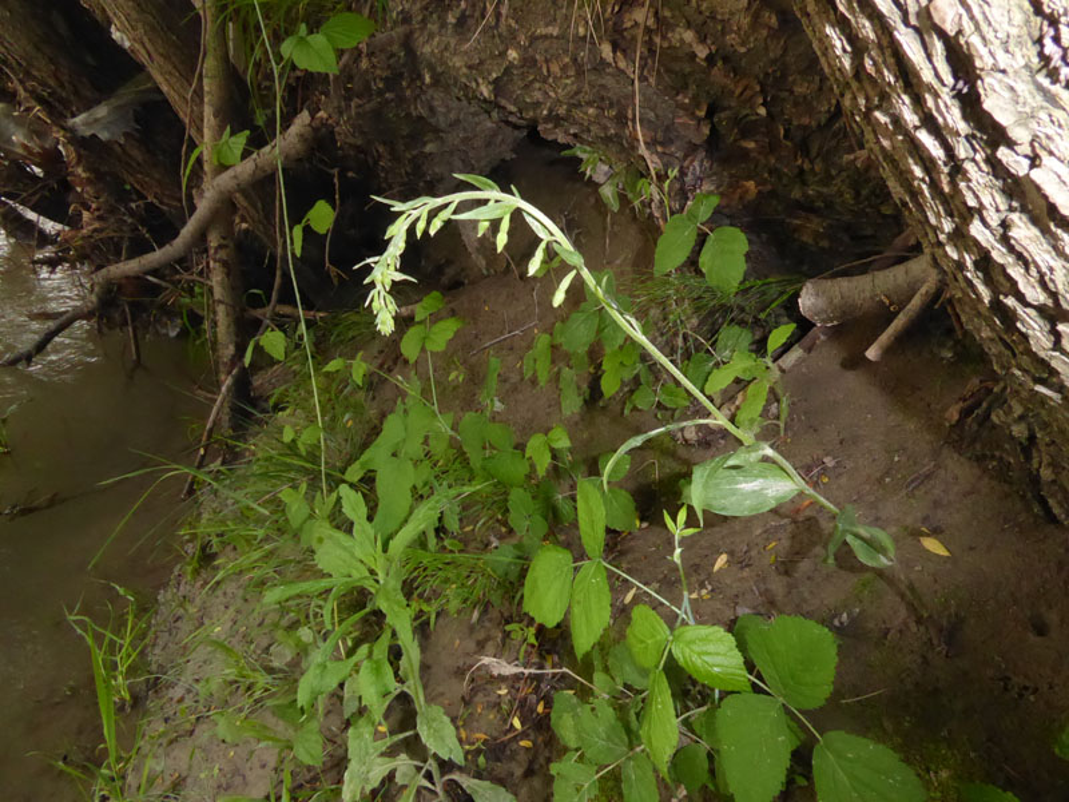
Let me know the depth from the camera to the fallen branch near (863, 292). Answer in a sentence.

The fallen branch near (863, 292) appears at a camera distance of 60.5 cm.

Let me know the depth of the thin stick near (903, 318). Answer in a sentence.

The thin stick near (903, 318) appears at a camera distance of 57.7 cm.

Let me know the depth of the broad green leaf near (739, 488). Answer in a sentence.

The broad green leaf near (739, 488) appears at a camera distance of 45.0 cm.

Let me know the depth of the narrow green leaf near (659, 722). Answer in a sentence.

The narrow green leaf near (659, 722) appears at a camera distance of 44.8 cm.

